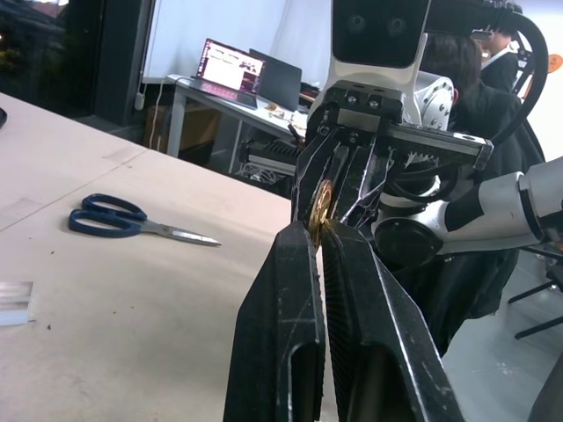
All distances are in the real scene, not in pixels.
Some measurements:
The distance from point (78, 184) to point (256, 290) is 467 mm.
From point (149, 40) to point (251, 304) it is 1511 mm.
The distance separating point (301, 170) and point (33, 238) is roughly 333 mm.
The camera sees point (33, 238) at a depth of 342 mm.
From the lens, point (301, 170) is about 129 mm away.
